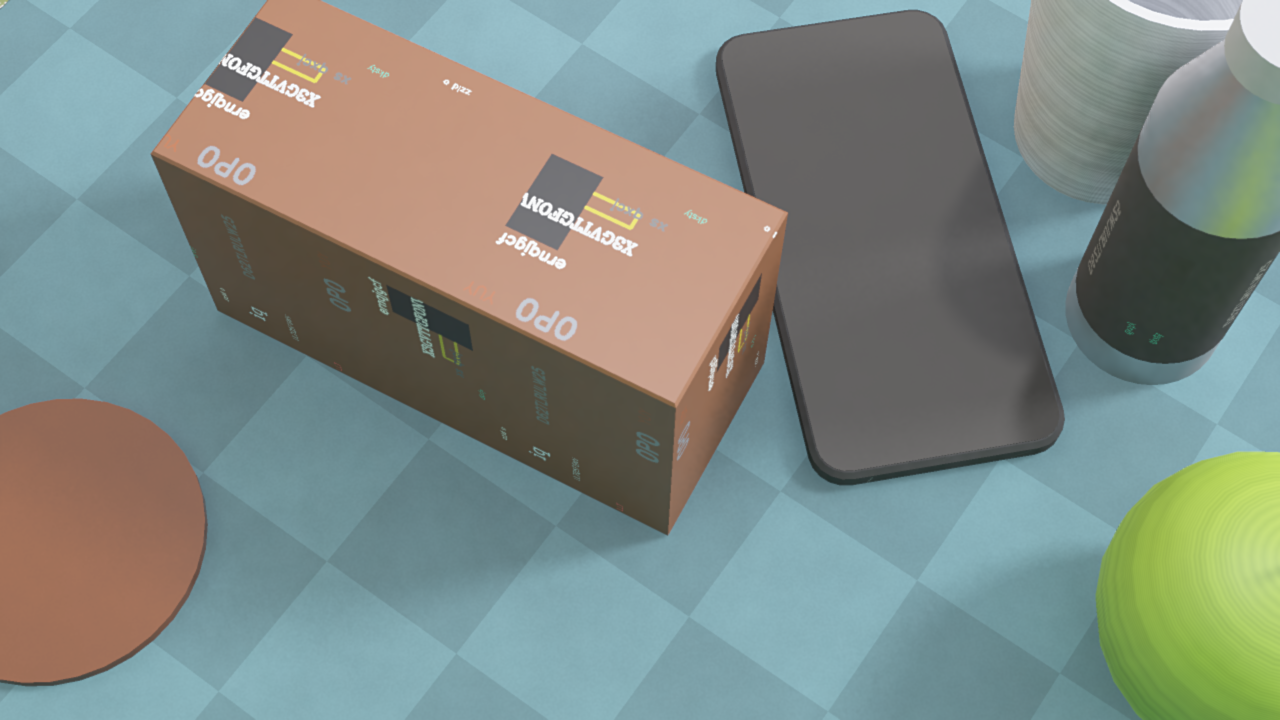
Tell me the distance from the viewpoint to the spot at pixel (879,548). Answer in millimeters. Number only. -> 537
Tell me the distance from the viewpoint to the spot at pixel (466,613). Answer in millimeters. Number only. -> 528
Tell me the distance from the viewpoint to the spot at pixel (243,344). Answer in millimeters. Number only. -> 564
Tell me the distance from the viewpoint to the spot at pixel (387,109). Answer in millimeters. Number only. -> 493
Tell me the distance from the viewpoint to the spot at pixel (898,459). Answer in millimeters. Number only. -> 540
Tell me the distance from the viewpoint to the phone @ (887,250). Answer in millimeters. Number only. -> 571
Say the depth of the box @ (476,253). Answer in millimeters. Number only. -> 474
